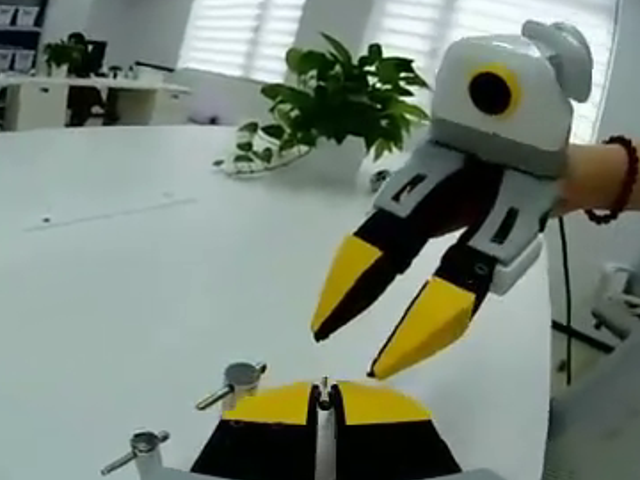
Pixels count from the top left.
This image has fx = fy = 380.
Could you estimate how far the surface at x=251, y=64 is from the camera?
329.0 centimetres
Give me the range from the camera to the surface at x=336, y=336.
35.4 centimetres
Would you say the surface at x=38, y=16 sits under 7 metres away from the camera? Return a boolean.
True
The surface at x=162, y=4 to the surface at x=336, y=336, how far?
526.8 centimetres
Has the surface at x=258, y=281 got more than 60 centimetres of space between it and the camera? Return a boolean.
False
